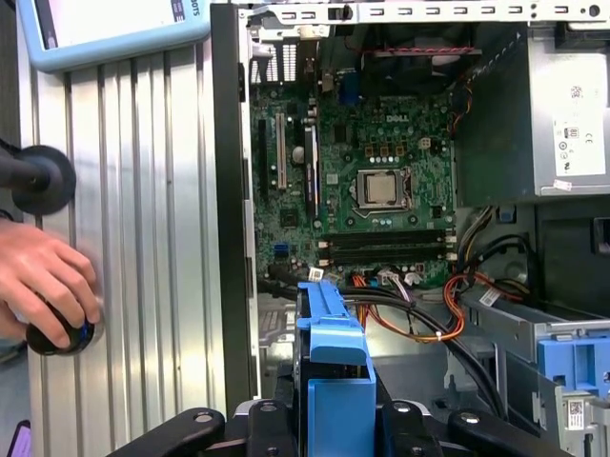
Between the spot at 418,372 and the spot at 376,400, the one more in the foreground is the spot at 376,400.
Between the spot at 223,275 and the disk at 334,372, the one more in the foreground is the disk at 334,372.
Along the camera's viewing axis, the spot at 391,363 is 18.1 in out.
In camera coordinates, the spot at 452,177 has a depth of 17.7 in.
The direct distance between the spot at 51,163 and the disk at 334,372 works out to 18.4 in.
The spot at 169,332 lies at roughly 17.9 in from the camera.
The camera is separated from the spot at 51,163 by 17.4 in.
